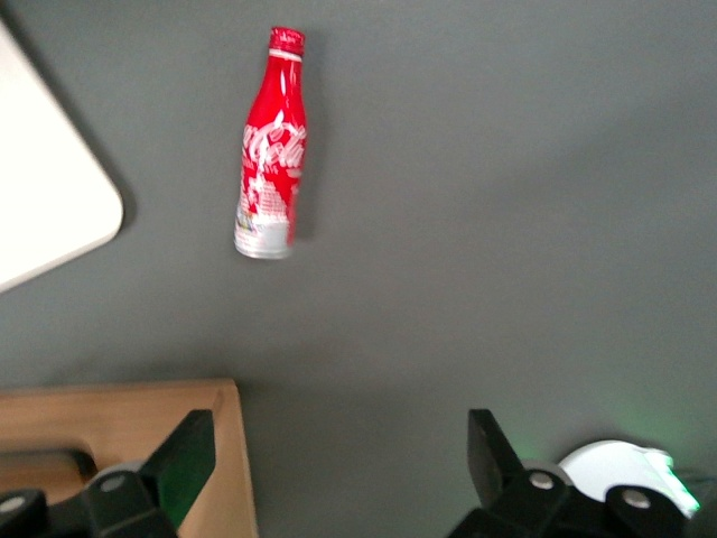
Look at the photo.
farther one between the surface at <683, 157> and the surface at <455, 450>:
the surface at <455, 450>
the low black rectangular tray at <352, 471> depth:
no low black rectangular tray visible
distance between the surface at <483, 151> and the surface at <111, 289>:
39 cm
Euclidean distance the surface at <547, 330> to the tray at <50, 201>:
52 cm
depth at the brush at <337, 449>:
not in frame
